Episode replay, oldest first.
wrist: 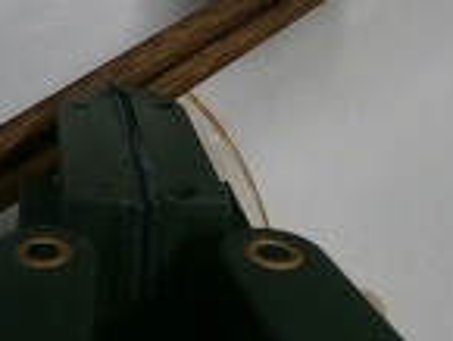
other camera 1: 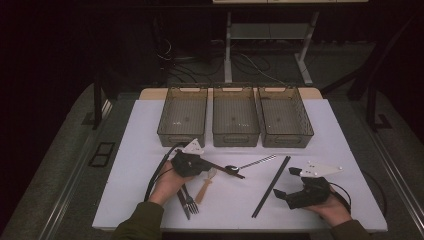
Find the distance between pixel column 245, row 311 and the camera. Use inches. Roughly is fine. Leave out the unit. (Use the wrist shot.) 3
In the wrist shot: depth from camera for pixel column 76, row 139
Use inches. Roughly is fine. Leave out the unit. 3
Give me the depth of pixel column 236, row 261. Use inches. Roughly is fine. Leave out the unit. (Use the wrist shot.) 3
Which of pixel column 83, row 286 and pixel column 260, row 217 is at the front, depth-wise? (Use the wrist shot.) pixel column 83, row 286
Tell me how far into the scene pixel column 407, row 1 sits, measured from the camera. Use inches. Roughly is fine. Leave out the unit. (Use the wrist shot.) 6
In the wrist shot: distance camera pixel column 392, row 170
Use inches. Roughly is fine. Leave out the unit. 6
